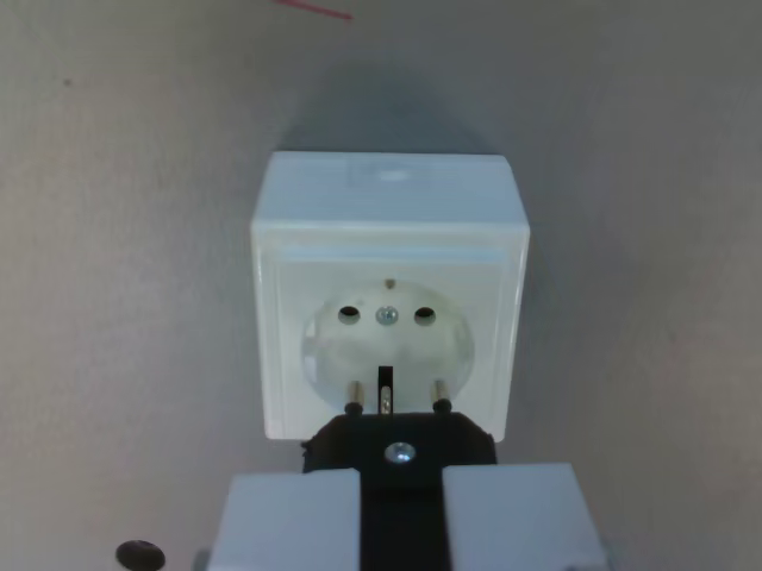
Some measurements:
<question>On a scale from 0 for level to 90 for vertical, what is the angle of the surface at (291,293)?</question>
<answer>1°.</answer>
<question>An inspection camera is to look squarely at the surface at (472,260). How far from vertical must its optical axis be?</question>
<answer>22°.</answer>
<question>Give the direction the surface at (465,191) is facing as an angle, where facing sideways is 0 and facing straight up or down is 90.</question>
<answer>2°.</answer>
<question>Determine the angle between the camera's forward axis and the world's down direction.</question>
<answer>28°.</answer>
